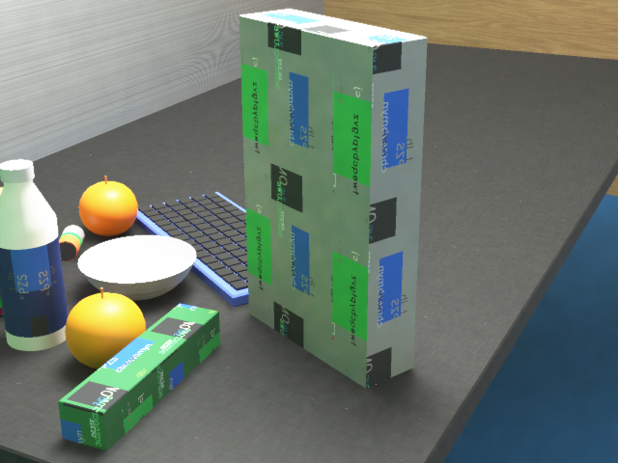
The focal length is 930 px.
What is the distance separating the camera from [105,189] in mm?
1138

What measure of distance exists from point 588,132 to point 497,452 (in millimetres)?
660

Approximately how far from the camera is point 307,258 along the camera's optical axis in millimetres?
859

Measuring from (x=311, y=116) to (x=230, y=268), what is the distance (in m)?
0.291

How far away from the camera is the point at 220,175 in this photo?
138.3 centimetres

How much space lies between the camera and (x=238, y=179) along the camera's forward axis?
53.64 inches

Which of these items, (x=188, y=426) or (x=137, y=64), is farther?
(x=137, y=64)

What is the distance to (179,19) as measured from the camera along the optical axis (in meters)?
1.840

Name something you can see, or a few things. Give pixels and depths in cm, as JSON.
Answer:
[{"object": "bottle", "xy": [29, 263], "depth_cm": 86.7}, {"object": "bowl", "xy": [137, 265], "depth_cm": 106.1}]

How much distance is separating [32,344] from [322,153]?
0.344 meters

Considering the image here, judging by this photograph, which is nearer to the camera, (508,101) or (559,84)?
(508,101)

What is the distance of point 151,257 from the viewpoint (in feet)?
3.496

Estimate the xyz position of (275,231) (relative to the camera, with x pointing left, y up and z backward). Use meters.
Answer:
(0.032, 0.000, -0.891)

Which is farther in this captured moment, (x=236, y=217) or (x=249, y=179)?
(x=236, y=217)

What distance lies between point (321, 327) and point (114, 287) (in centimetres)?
23.5

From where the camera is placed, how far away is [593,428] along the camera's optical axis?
1899mm

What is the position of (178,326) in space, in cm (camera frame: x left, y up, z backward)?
(12.2, -8.9, -86.8)

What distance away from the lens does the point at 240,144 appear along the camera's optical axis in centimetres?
152.6
